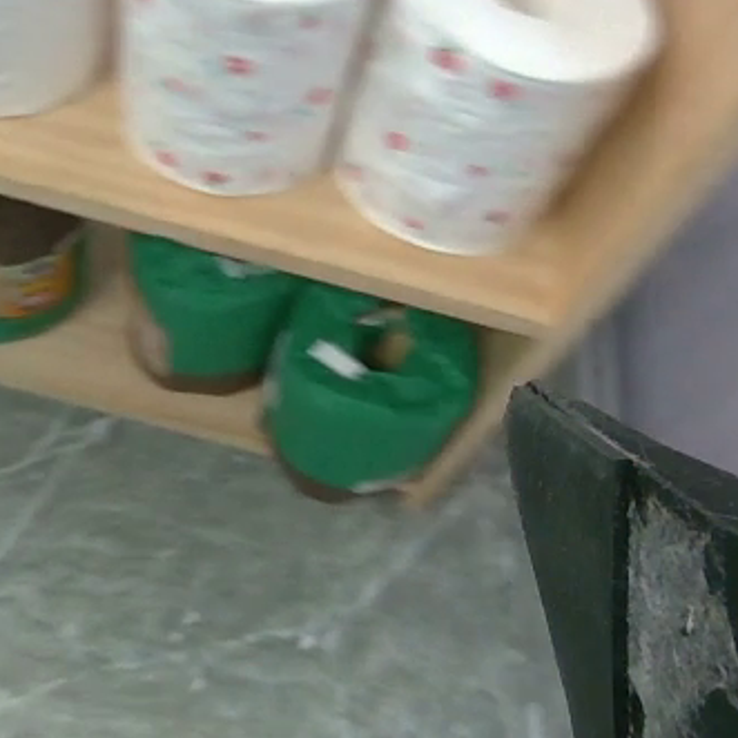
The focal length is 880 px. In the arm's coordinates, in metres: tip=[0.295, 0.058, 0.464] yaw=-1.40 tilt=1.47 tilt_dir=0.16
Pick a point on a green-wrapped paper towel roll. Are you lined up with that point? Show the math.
Green-wrapped paper towel roll: at (375, 380)
Going straight down, the gripper lands at: (150, 725)
Gap right in the image ≈ 0.100 m
Gap up in the image ≈ 0.152 m
Image right, in the arm's axes = (cos(yaw), sin(yaw)) = (cos(-1.40), sin(-1.40)) = (0.170, -0.985)
Image up, in the arm's axes = (-sin(yaw), cos(yaw)) = (0.985, 0.170)
Move = gap right * image right + gap up * image up = 0.100 * (0.170, -0.985) + 0.152 * (0.985, 0.170) = (0.167, -0.073) m
Goal = tip + move = (0.295, 0.058) + (0.167, -0.073) = (0.462, -0.015) m
Distance to move = sqrt(0.167^2 + (-0.073)^2) = 0.182 m
Lined up (within 0.02 m)? 0.182 >= 0.02, so no
